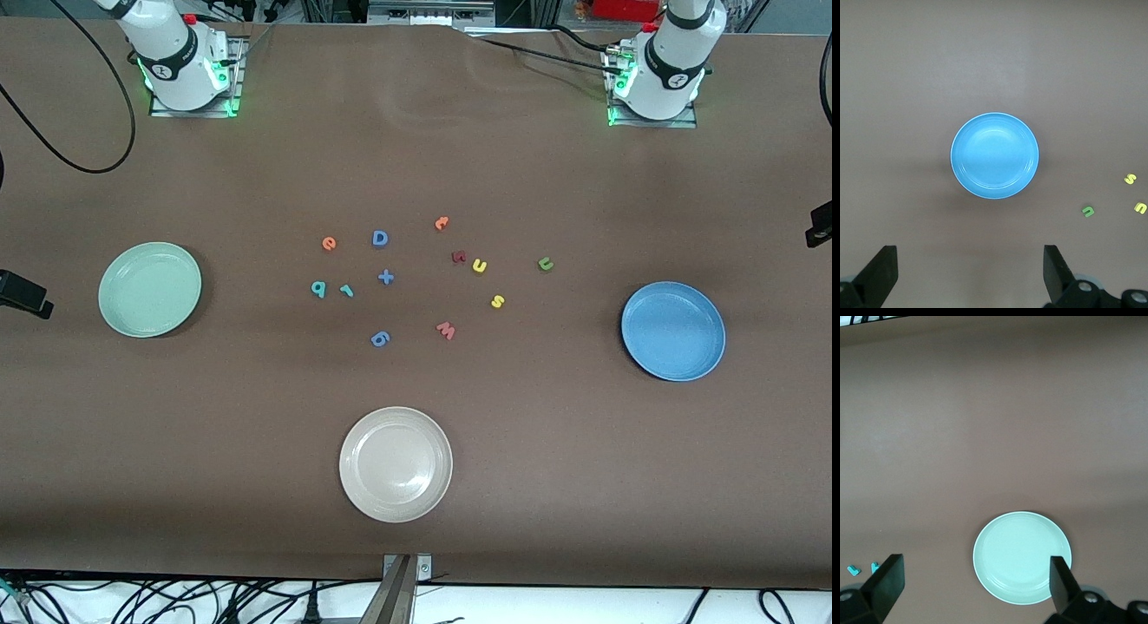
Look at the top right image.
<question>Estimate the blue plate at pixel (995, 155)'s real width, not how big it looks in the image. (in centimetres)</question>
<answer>About 20 cm</answer>
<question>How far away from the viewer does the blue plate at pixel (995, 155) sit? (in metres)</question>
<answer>About 0.58 m</answer>
